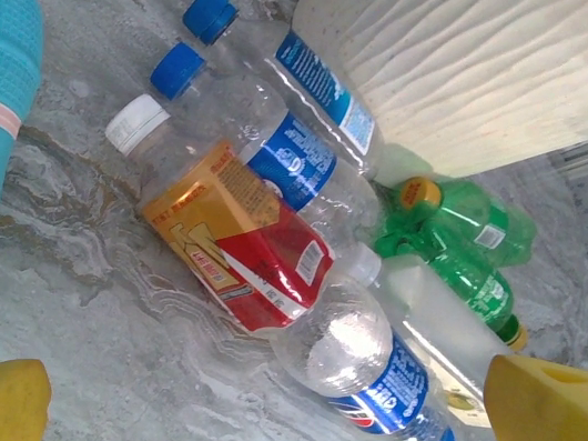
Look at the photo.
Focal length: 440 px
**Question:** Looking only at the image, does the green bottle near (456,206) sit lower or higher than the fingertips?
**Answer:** higher

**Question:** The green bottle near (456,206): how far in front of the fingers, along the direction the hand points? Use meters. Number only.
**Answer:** 0.260

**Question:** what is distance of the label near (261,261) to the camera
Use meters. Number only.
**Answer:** 0.205

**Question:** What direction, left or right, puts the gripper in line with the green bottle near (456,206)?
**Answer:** right

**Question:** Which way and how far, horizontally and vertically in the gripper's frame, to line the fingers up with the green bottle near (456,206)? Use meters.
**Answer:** 0.159 right, 0.073 down

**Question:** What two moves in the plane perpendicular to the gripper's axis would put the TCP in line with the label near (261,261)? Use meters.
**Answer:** 0.001 left, 0.035 down

